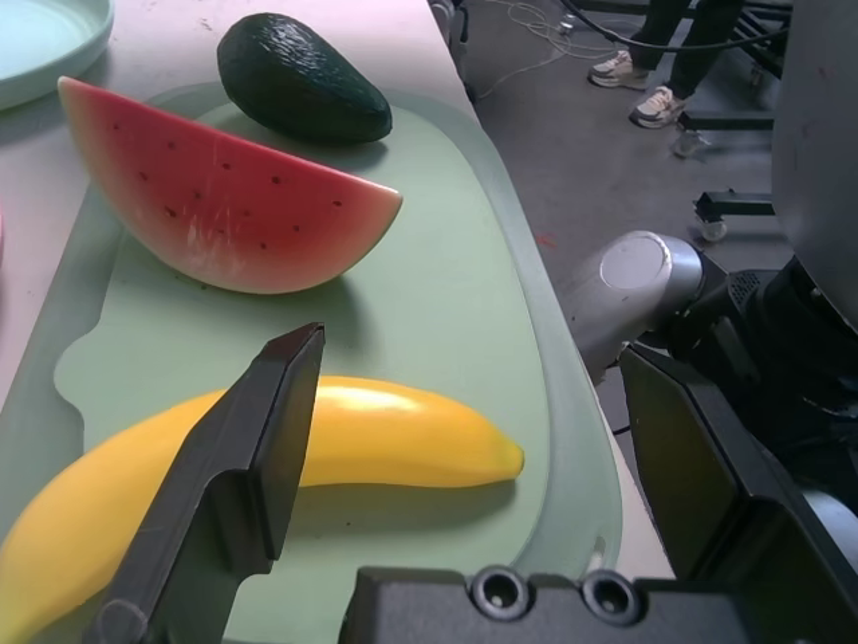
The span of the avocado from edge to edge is 57 mm.
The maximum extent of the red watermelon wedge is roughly 114 mm.
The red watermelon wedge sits 207 mm from the camera.
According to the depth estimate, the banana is 176 mm from the camera.
